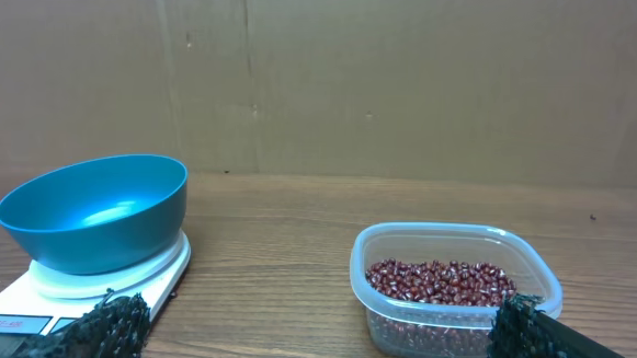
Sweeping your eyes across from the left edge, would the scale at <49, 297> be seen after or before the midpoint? before
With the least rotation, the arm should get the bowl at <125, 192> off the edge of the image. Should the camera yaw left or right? right
